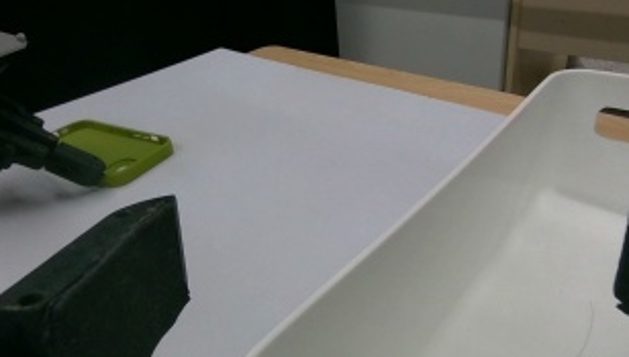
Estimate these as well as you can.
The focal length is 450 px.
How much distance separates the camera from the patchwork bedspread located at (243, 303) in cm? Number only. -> not in this picture
